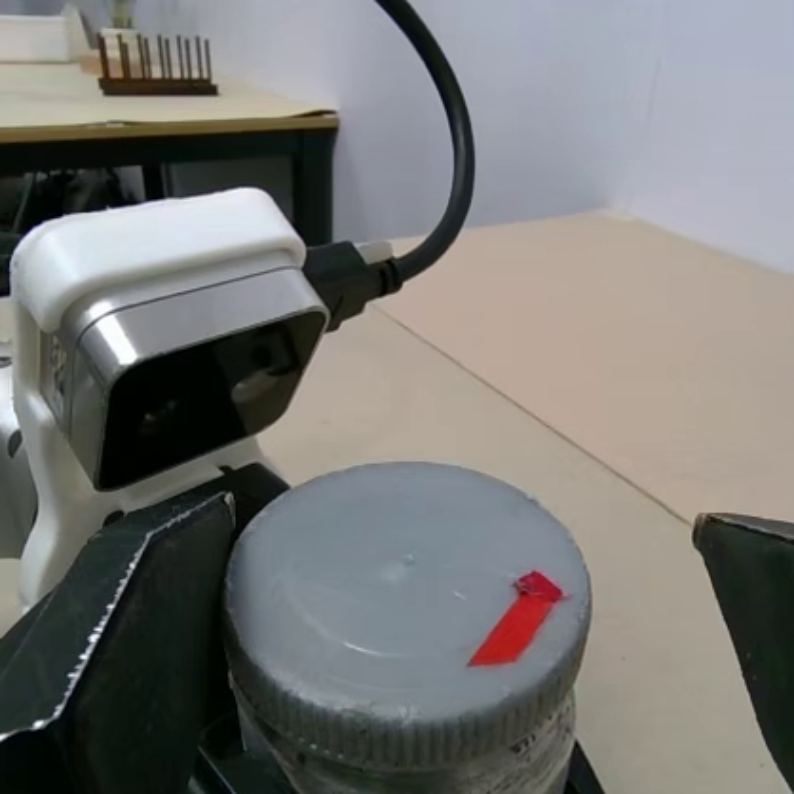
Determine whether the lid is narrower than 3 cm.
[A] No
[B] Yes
[A]
